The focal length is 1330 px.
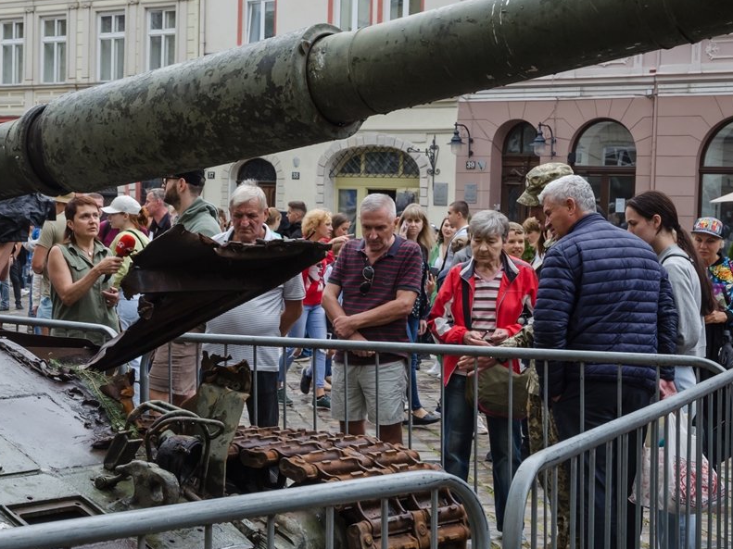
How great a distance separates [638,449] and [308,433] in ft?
4.28

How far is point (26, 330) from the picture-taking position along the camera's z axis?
9.98 meters

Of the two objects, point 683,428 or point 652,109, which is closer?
point 683,428

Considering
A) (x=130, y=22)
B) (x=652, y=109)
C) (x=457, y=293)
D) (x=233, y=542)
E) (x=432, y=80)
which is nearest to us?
(x=432, y=80)

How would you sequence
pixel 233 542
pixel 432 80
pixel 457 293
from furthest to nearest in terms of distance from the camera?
pixel 457 293 → pixel 233 542 → pixel 432 80

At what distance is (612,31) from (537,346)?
150 inches

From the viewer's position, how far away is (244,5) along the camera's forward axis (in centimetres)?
2691

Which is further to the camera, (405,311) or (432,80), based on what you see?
(405,311)

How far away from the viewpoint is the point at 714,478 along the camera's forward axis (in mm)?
4924

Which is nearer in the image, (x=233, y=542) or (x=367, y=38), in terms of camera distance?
(x=367, y=38)

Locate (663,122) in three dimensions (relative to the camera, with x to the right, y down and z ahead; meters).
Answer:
(5.15, -2.65, 23.38)

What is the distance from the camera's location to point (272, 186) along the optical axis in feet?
89.6

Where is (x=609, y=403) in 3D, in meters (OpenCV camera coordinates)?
(1.04, 0.55, 5.76)

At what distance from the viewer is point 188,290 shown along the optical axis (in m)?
4.27

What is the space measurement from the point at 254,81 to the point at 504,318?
4.55 meters

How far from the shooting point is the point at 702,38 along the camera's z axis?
7.83ft

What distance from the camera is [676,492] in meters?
4.55

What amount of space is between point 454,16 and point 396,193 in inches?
934

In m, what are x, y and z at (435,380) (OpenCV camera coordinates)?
(0.62, 0.97, 12.07)

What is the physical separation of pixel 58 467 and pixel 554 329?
8.13 feet

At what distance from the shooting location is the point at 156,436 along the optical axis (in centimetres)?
438

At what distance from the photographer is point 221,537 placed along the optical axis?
3.98m

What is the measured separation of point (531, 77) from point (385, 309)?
15.6ft
